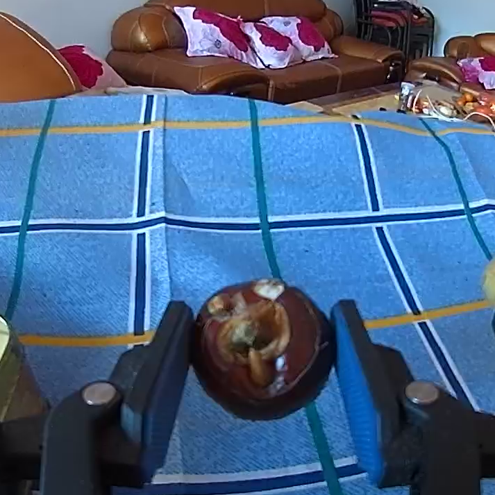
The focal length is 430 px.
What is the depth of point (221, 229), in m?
0.260
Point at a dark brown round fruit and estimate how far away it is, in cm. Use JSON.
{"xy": [263, 346], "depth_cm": 10.2}
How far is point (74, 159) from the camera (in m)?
0.270
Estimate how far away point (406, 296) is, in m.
0.240
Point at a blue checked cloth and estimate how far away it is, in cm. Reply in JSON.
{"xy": [70, 217], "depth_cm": 25.0}
